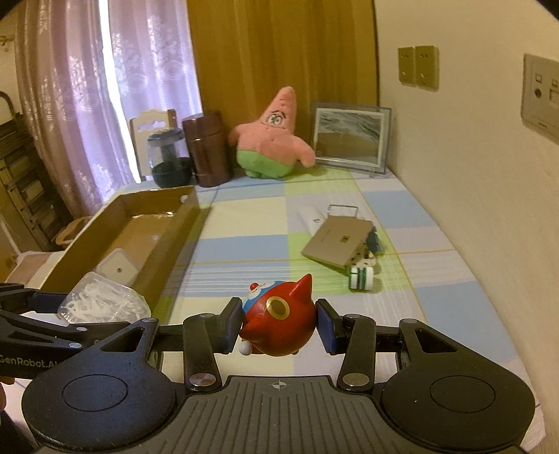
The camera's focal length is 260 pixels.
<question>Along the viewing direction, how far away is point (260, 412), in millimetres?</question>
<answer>Approximately 47 mm.</answer>
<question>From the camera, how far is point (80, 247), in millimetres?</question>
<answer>Approximately 413 mm.</answer>
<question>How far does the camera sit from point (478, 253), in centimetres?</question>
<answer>Approximately 31.9 cm.</answer>
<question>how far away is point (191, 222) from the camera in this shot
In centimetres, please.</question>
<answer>Approximately 51.6 cm.</answer>
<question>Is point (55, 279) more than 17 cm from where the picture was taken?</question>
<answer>Yes.</answer>
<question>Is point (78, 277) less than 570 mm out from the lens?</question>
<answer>Yes.</answer>
